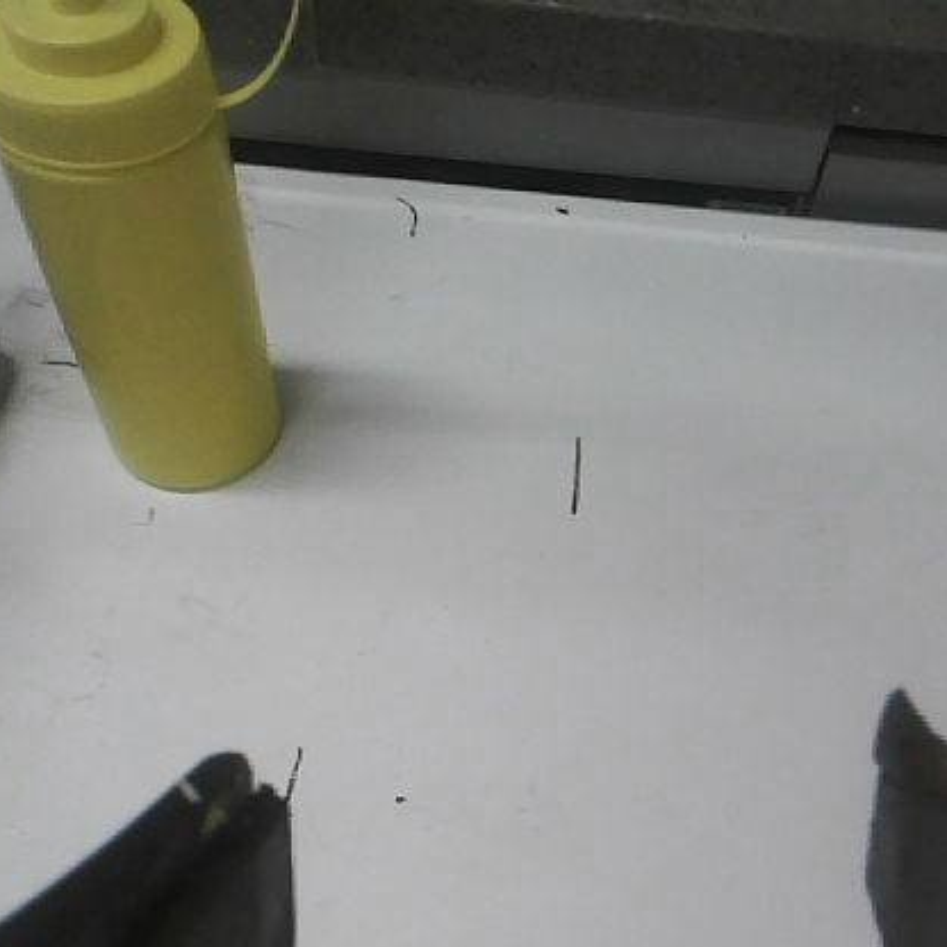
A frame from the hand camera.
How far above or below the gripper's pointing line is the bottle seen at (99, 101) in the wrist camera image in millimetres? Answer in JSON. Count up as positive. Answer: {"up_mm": 70}
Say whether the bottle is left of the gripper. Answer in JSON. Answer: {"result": true}
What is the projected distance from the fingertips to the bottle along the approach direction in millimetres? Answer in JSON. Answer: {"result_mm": 203}
